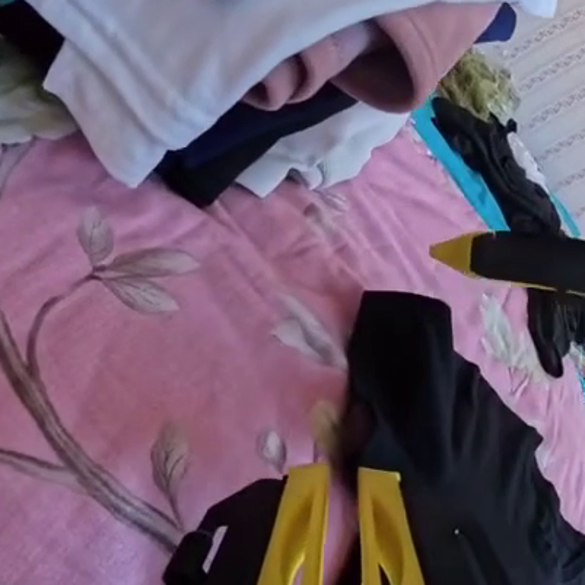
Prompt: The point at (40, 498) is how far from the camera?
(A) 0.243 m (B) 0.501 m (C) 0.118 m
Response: (C)

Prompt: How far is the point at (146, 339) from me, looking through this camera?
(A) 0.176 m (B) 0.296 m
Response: (A)

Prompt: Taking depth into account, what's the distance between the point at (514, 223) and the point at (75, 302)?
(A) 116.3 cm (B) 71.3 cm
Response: (B)

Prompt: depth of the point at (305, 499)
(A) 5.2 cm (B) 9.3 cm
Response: (B)

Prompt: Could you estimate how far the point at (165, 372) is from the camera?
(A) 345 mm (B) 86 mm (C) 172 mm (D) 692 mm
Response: (C)

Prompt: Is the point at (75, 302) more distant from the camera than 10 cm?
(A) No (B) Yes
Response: (B)

